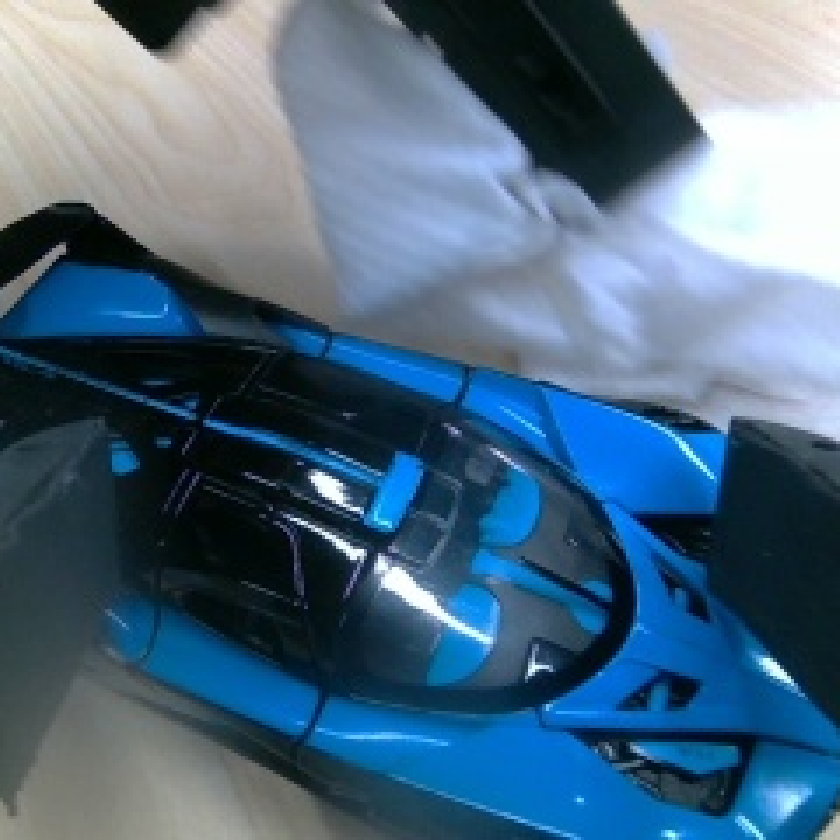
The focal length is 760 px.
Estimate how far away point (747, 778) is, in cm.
8.8
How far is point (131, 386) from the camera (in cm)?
11.3
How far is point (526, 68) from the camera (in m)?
0.105
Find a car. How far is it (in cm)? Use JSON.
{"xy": [414, 607], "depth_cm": 9.4}
